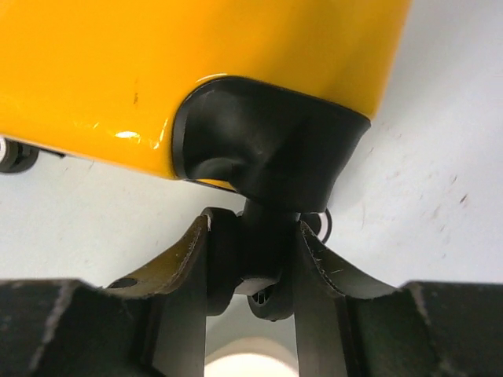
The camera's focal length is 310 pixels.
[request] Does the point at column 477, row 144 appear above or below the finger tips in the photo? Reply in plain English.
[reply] In the photo, the point at column 477, row 144 is above the finger tips.
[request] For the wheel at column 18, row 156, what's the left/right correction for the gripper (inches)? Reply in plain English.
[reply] The left-right offset of the wheel at column 18, row 156 with respect to the end effector is 10 in left.
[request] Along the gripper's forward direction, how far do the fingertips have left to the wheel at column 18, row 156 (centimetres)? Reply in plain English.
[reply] Along where the gripper points, the separation between its tips and the wheel at column 18, row 156 is 16 cm.
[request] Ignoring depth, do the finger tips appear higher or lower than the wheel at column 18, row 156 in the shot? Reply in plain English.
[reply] In the shot, the finger tips appear lower than the wheel at column 18, row 156.
